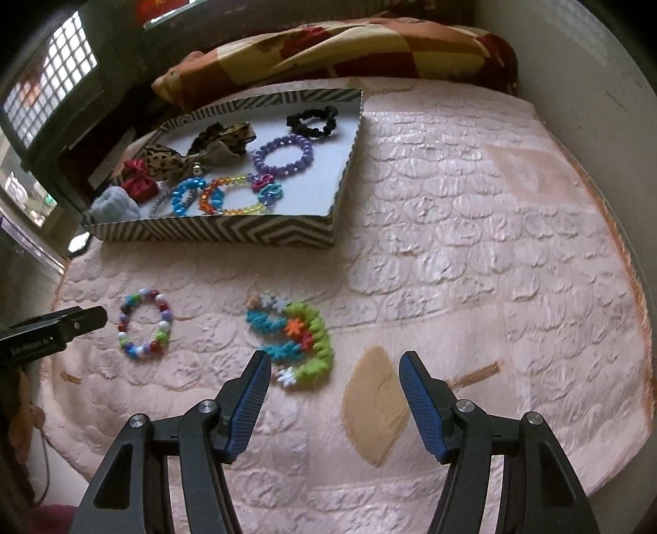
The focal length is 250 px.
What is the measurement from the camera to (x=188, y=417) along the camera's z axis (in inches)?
2.59

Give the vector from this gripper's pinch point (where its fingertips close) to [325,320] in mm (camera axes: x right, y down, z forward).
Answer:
(-5, -18, 29)

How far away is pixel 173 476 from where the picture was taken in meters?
0.117

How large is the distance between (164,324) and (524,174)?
1.263 feet

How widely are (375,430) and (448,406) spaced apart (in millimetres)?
69

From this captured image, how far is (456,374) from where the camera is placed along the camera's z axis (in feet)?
0.441

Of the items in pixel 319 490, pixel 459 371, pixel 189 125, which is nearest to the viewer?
pixel 319 490

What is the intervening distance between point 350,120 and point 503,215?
0.657 feet

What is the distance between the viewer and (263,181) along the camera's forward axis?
21.3 centimetres

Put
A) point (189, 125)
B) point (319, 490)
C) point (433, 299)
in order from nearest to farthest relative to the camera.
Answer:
point (319, 490), point (433, 299), point (189, 125)

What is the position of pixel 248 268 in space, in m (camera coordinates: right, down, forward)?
(-0.062, -0.017, 0.180)

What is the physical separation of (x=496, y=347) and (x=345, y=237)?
0.132 m

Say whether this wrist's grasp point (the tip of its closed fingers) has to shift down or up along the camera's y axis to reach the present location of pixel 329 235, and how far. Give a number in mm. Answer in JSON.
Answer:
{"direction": "up", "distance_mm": 72}

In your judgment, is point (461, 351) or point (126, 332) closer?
point (461, 351)

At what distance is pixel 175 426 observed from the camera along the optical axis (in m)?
0.064

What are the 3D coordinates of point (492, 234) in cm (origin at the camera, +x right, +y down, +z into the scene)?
(13.2, -4.6, 17.4)

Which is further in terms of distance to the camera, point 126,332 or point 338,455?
point 126,332

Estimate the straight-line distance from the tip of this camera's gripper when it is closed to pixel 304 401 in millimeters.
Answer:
35

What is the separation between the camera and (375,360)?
0.145 meters

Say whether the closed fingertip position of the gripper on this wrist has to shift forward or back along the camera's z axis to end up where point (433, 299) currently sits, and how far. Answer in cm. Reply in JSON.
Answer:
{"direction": "forward", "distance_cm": 2.8}

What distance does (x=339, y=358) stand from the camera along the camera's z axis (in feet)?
0.484

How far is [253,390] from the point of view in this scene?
0.090 metres

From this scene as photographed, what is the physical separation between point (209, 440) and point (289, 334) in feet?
0.305

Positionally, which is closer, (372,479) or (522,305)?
(372,479)

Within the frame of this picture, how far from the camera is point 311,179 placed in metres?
0.211

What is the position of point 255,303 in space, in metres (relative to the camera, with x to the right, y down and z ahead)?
(-0.051, 0.009, 0.165)

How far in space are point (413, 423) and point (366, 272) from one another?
0.101 metres
